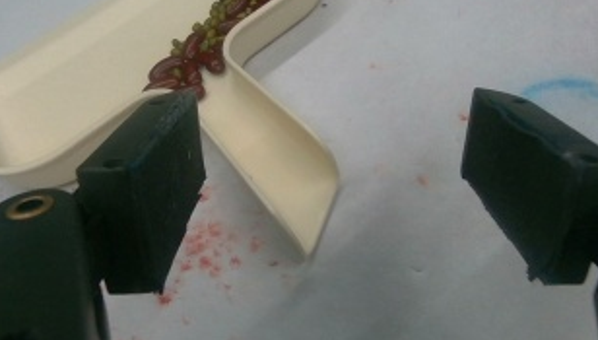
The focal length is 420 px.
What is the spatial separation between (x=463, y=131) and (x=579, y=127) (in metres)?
0.04

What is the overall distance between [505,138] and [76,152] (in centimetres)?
15.1

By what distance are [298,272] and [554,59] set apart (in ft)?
0.40

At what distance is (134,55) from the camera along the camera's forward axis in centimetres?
20.0

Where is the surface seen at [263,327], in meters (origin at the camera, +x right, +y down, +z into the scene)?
(-0.011, 0.047, 0.130)

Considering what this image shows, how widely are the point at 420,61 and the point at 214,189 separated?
3.68 inches

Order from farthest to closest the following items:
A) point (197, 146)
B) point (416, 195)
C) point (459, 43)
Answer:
point (459, 43) → point (416, 195) → point (197, 146)

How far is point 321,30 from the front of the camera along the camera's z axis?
18.2cm

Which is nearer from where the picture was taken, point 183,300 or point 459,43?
point 183,300

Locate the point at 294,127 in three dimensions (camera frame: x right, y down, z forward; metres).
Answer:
(-0.002, -0.016, 0.159)

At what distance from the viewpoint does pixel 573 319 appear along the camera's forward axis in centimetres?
11.3

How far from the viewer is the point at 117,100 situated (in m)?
0.19

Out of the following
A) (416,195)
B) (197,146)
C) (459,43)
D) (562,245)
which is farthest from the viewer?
(459,43)

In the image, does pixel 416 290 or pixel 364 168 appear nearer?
pixel 416 290

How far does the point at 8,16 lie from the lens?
238 millimetres

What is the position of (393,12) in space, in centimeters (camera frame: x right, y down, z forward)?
(4.1, -6.8, 17.7)

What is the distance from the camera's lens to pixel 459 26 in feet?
0.55

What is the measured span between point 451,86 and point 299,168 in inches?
2.53

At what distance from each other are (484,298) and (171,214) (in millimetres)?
89

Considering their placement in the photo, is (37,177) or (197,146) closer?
(197,146)

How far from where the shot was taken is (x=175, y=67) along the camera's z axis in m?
0.18

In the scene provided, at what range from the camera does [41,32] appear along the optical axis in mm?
225

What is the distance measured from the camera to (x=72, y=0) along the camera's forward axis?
232 millimetres
